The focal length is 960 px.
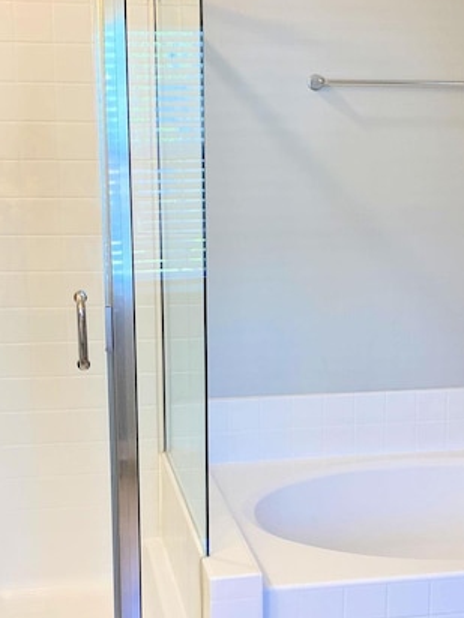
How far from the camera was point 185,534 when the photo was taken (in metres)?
2.52

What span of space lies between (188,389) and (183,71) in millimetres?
823

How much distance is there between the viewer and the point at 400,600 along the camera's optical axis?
235 cm

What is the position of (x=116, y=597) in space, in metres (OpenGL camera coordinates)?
(-0.29, -0.73, -2.40)

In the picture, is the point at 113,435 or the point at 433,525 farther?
the point at 433,525

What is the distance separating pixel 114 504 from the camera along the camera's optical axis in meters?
2.38

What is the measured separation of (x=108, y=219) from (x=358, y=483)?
55.1 inches

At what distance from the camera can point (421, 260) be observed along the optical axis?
10.9 feet

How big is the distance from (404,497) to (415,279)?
75 centimetres

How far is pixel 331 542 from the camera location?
3.12 m

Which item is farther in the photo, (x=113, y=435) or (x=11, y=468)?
(x=11, y=468)

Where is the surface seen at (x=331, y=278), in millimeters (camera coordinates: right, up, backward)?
(335, 101, -3266)

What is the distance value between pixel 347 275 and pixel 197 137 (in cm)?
114

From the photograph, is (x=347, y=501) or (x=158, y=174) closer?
(x=158, y=174)

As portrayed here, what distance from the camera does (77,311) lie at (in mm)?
3191

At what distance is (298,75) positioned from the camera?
10.4 ft

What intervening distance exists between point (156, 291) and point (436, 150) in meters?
1.31

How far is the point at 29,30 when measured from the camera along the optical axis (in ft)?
10.0

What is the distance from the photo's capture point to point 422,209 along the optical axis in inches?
130

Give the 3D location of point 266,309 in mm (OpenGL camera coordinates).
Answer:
(117, -5, -3239)

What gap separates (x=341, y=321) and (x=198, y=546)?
1.14 metres
